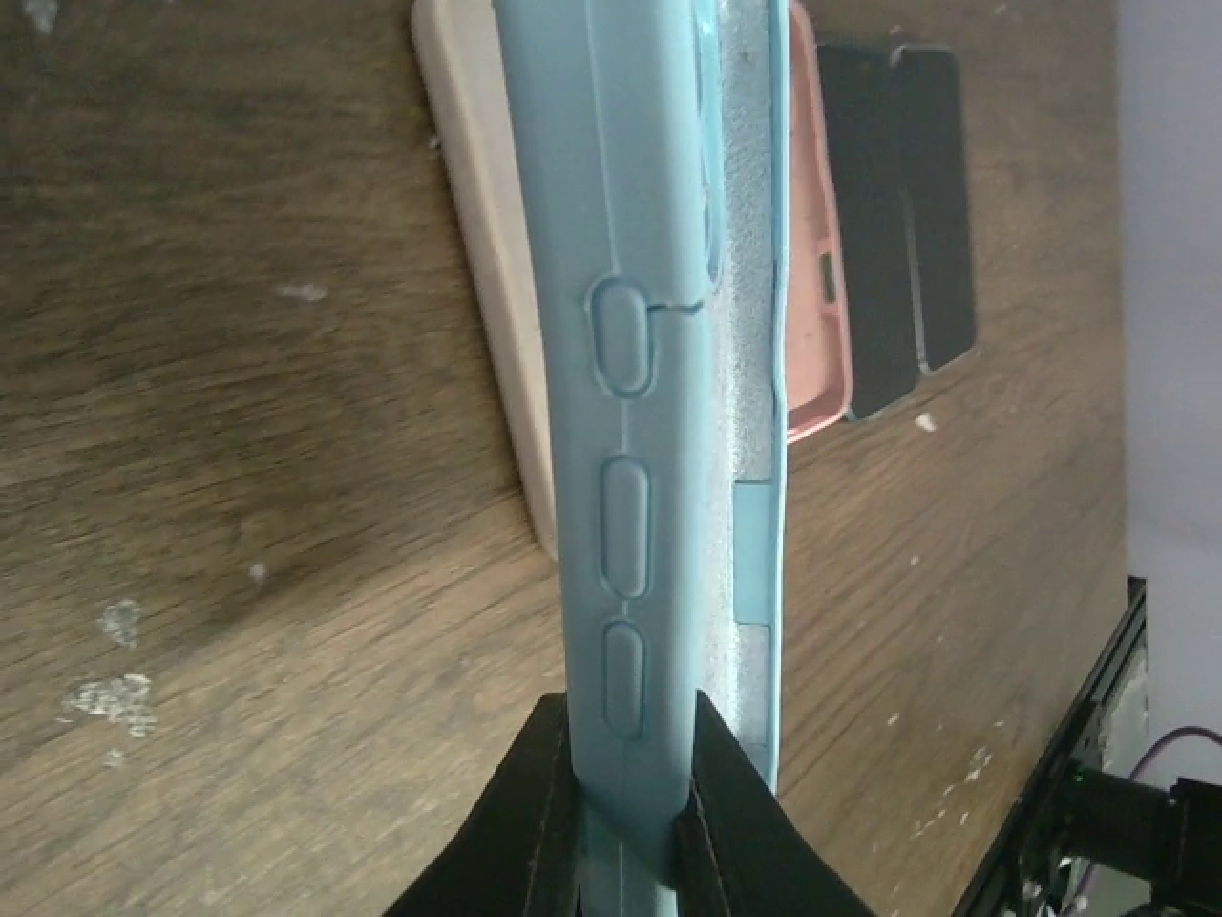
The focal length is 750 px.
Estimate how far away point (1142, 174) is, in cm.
65.3
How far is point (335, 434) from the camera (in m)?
0.164
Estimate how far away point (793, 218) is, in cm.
27.6
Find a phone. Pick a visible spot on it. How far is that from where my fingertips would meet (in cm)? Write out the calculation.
Where the fingertips would meet: at (623, 737), depth ~ 9.5 cm
Phone: at (927, 71), depth ~ 34.1 cm
Ahead = object depth - fingertip depth = 34.1 - 9.5 = 24.6 cm
Right of the fingertips ~ 14.1 cm
Down from the fingertips ~ -21.6 cm
Straight-line distance = sqrt(ahead**2 + right**2 + down**2) = sqrt(24.6**2 + 14.1**2 + (-21.6)**2) = 35.6 cm
